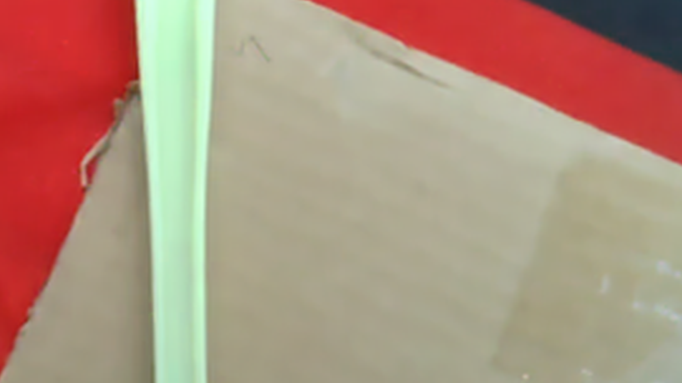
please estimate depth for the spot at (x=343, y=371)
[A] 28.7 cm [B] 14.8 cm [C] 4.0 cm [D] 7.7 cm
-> [A]
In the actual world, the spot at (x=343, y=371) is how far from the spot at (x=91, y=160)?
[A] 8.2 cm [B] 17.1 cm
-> [A]
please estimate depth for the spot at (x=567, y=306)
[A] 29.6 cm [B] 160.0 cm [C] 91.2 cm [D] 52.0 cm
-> [A]
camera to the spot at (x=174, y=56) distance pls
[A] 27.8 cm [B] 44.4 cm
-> [A]
